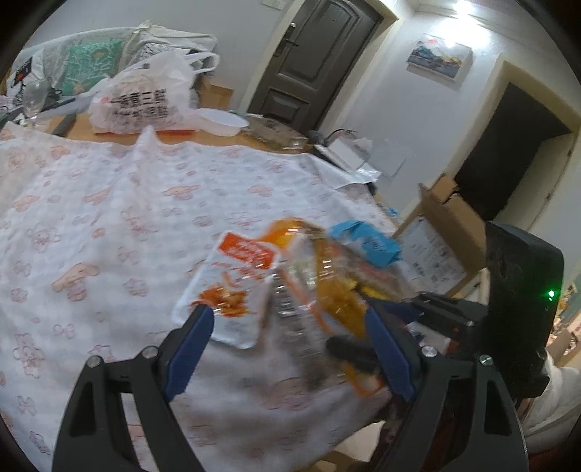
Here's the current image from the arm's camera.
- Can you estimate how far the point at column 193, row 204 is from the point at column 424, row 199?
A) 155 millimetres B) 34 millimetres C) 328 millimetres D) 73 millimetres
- C)
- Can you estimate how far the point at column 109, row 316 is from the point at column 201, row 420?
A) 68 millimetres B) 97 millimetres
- B)
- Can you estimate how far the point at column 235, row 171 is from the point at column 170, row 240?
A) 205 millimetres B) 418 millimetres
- A)
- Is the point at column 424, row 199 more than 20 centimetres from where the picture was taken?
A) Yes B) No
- A)
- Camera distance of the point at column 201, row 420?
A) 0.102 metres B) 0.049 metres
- A)
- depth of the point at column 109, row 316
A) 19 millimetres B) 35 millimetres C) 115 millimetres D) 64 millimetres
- C)
